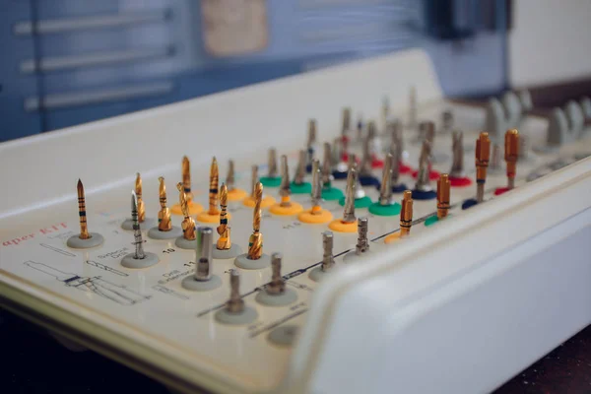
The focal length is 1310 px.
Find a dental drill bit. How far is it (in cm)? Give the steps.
Position in the image: (482, 164)
Edges: (479, 202), (484, 132)
Size in pixels = sqrt((484 - 479)**2 + (202 - 132)**2) = 70 px
Actual size ~ 2.0 cm
Distance = focal length * actual size / size in pixels = 1310 * 2.0 / 70 = 37.4 cm
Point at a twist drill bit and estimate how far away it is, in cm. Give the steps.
Position in the image: (256, 227)
Edges: (254, 259), (259, 182)
Size in pixels = sqrt((259 - 254)**2 + (259 - 182)**2) = 77 px
Actual size ~ 2.0 cm
Distance = focal length * actual size / size in pixels = 1310 * 2.0 / 77 = 34.0 cm
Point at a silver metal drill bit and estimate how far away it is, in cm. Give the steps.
Position in the image: (136, 229)
Edges: (132, 191), (140, 259)
Size in pixels = sqrt((140 - 132)**2 + (259 - 191)**2) = 68 px
Actual size ~ 1.8 cm
Distance = focal length * actual size / size in pixels = 1310 * 1.8 / 68 = 34.7 cm
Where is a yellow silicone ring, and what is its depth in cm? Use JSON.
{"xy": [315, 218], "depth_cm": 36.6}
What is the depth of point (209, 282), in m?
0.319
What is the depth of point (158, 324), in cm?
29.9
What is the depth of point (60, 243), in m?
0.352
